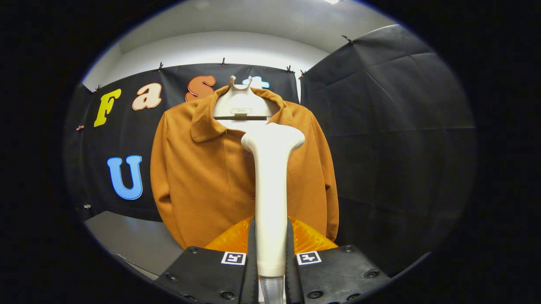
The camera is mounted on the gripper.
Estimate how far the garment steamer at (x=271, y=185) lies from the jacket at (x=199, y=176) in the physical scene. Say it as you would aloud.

Eight inches

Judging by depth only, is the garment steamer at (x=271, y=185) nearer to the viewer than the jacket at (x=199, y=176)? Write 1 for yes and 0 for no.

1

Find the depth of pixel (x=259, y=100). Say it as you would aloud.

Fourteen inches

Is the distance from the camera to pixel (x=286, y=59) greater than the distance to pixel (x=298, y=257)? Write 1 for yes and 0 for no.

1

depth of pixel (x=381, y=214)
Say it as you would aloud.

Eighteen inches

